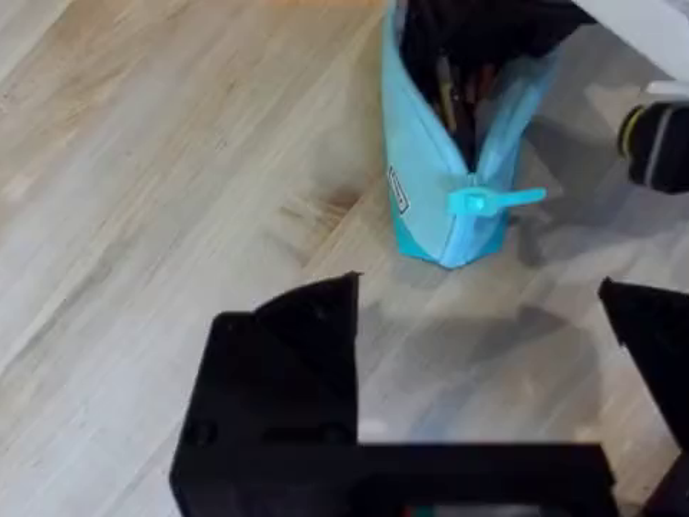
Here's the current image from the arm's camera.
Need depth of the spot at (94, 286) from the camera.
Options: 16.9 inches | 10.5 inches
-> 16.9 inches
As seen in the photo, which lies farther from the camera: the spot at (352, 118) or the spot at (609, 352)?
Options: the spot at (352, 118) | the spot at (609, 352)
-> the spot at (352, 118)
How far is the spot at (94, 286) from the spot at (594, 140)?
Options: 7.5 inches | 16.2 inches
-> 16.2 inches
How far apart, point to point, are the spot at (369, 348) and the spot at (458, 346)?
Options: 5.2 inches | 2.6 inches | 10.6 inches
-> 2.6 inches
